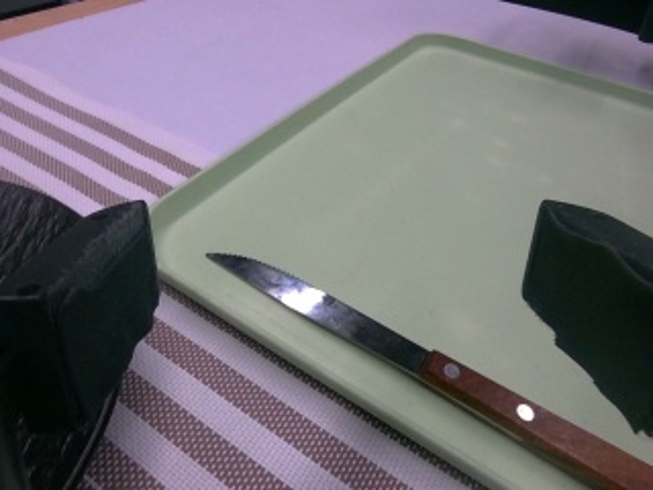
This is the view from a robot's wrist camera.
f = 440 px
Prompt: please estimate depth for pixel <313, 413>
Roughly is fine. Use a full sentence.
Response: The z-distance from the camera to pixel <313, 413> is 16 centimeters.

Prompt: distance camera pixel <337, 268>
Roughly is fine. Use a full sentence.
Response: The depth of pixel <337, 268> is 21 centimeters.

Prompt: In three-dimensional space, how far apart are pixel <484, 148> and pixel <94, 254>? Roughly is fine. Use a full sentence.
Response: Pixel <484, 148> and pixel <94, 254> sit about 28 centimeters from each other.

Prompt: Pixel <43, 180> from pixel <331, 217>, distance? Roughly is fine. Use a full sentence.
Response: Pixel <43, 180> and pixel <331, 217> are 16 centimeters apart.

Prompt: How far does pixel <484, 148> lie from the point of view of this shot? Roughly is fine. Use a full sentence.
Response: Pixel <484, 148> appears at a camera distance of 31 centimeters.

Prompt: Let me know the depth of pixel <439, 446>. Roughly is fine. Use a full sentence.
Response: The z-distance from the camera to pixel <439, 446> is 15 centimeters.

